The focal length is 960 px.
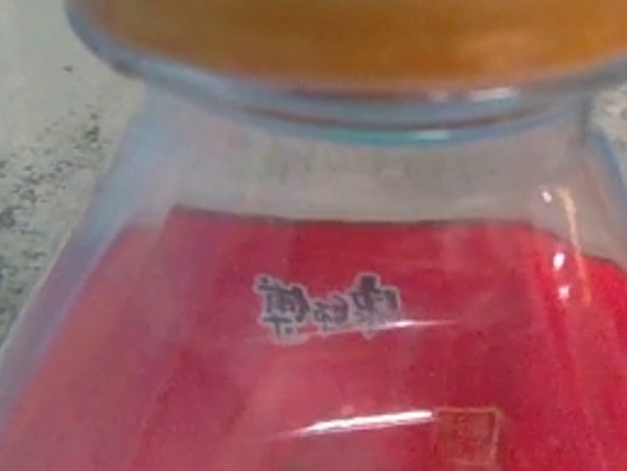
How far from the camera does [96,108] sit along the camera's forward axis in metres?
0.500

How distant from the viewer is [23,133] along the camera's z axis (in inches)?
18.74

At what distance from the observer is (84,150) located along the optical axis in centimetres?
46.2

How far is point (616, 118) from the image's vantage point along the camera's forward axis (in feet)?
1.600
